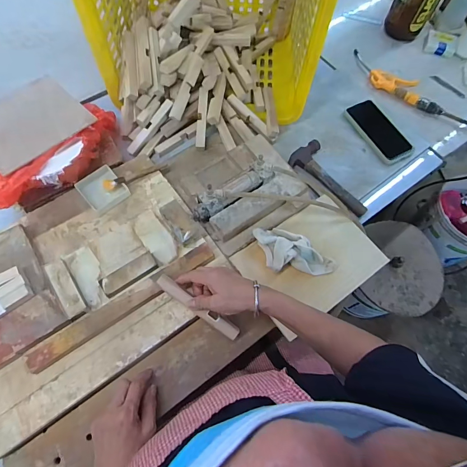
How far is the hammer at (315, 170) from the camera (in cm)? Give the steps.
Opposite edges: (308, 142), (361, 217)
Actual size parallel to the image plane ≈ 18.9 cm
Size in pixels = √((361 - 308)² + (217 - 142)²) = 92 px
Focal length ≈ 320 px
Depth = focal length · actual size / size in pixels = 320 · 18.9 / 92 = 65.7 cm
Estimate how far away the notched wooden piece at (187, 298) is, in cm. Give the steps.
Opposite edges: (158, 277), (237, 336)
Actual size parallel to the image plane ≈ 15.4 cm
Size in pixels = √((237 - 158)² + (336 - 277)²) = 99 px
Depth = focal length · actual size / size in pixels = 320 · 15.4 / 99 = 49.8 cm
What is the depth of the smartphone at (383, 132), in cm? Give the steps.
Opposite edges: (355, 104), (403, 158)
Actual size parallel to the image plane ≈ 16.4 cm
Size in pixels = √((403 - 355)² + (158 - 104)²) = 72 px
Depth = focal length · actual size / size in pixels = 320 · 16.4 / 72 = 72.9 cm
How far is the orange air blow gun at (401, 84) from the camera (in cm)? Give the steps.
Opposite edges: (359, 63), (443, 110)
Actual size parallel to the image plane ≈ 23.8 cm
Size in pixels = √((443 - 359)² + (110 - 63)²) = 96 px
Depth = focal length · actual size / size in pixels = 320 · 23.8 / 96 = 79.3 cm
